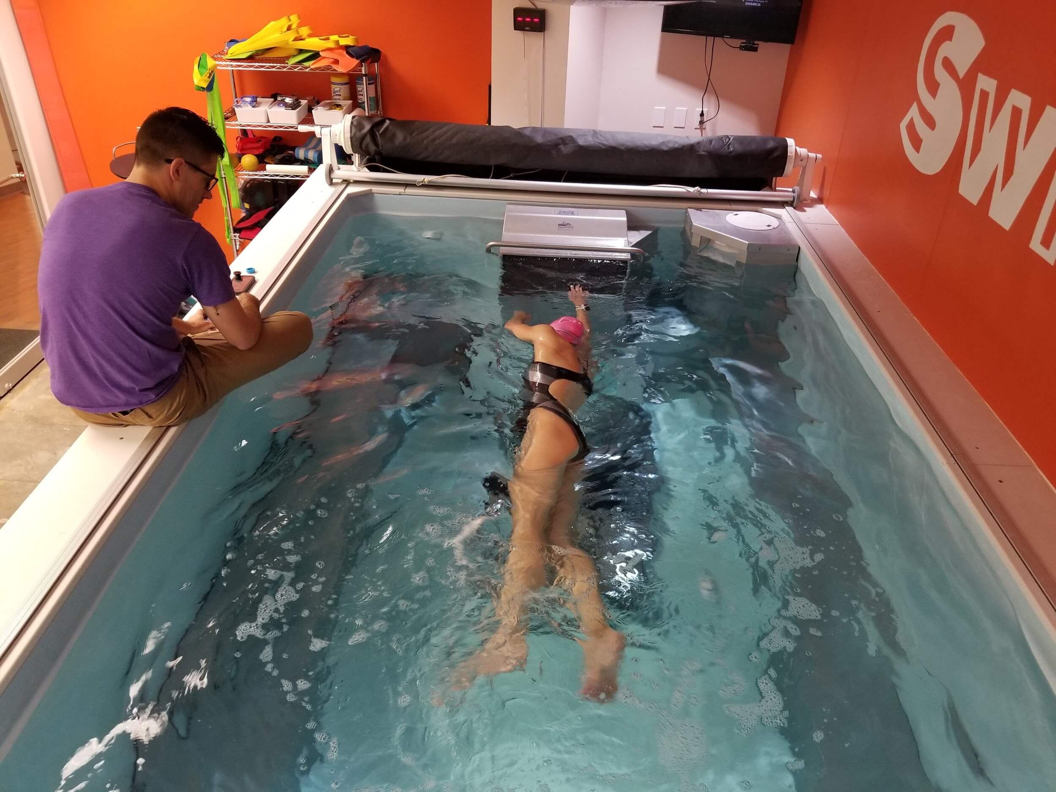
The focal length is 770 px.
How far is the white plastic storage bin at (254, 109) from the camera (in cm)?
416.8
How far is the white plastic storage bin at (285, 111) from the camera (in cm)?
415.2
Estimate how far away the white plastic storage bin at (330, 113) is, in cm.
414.5
